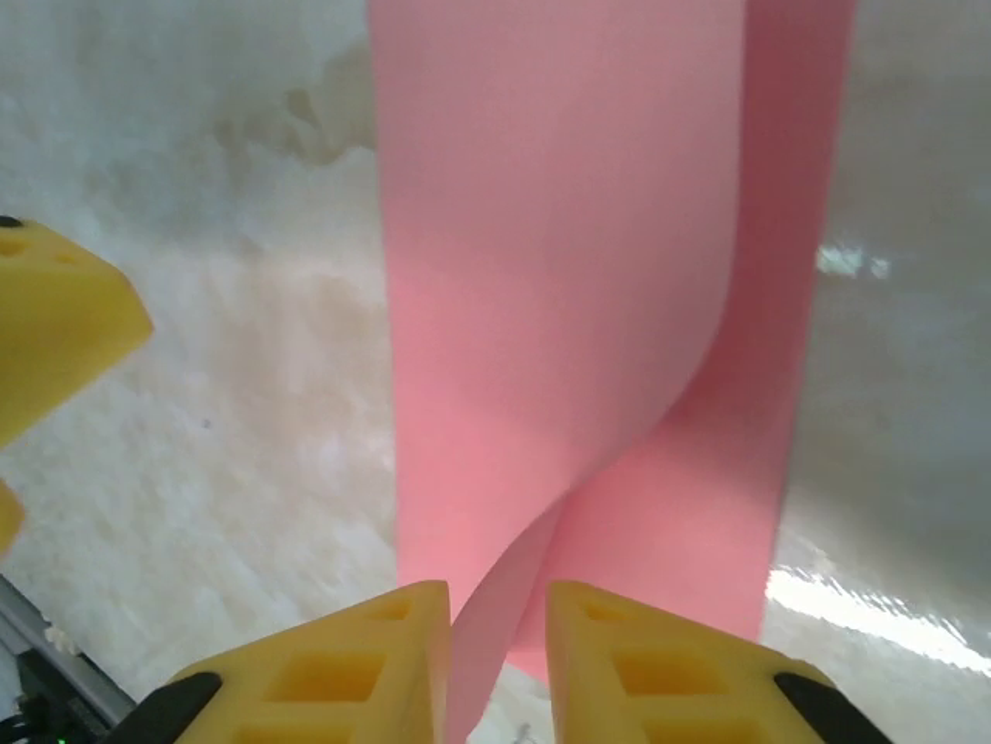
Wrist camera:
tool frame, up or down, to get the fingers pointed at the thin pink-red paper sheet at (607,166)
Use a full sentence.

For pointing at the thin pink-red paper sheet at (607,166), the required vertical shift in the gripper frame is up.

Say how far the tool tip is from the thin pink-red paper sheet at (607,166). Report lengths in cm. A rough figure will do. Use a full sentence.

The thin pink-red paper sheet at (607,166) lies roughly 8 cm from the fingertips.

